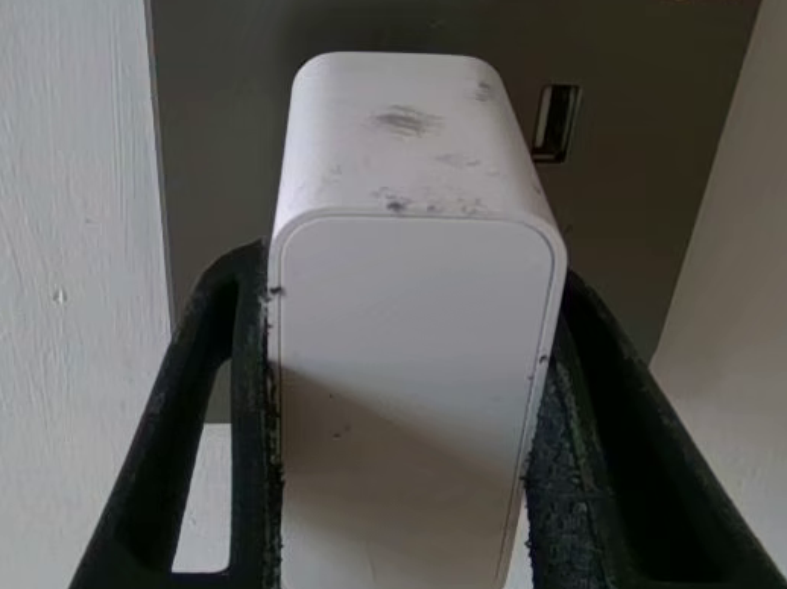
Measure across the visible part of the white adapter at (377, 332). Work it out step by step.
Actual size: about 2.7 cm
Opposite edges: (269, 332), (553, 332)
Size in the image = 553 - 269 = 284 px
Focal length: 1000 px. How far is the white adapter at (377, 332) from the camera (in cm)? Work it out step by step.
Distance from the camera = focal length * actual size / size in the image = 1000 * 2.7 / 284 = 9.5 cm
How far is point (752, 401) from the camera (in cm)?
19.4
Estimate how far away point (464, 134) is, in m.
0.10
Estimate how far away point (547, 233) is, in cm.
9.1
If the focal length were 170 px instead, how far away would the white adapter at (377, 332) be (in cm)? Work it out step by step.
Distance from the camera = focal length * actual size / size in the image = 170 * 2.7 / 284 = 1.6 cm
